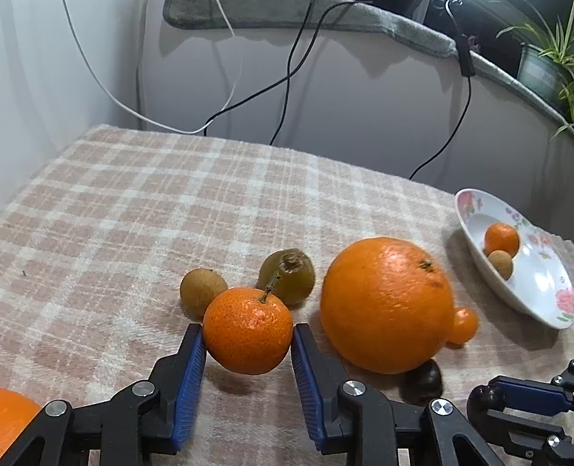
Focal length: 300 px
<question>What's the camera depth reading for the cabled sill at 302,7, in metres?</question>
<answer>0.327 metres</answer>
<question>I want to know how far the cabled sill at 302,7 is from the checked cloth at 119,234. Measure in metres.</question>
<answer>0.377 metres</answer>
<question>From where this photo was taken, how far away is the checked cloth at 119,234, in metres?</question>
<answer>0.179 metres</answer>
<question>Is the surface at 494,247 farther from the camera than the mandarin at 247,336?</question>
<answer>yes</answer>
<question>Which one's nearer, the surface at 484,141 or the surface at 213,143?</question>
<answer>the surface at 213,143</answer>
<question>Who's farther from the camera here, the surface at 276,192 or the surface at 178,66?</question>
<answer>the surface at 178,66</answer>
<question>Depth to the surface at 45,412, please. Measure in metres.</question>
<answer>0.049 metres</answer>
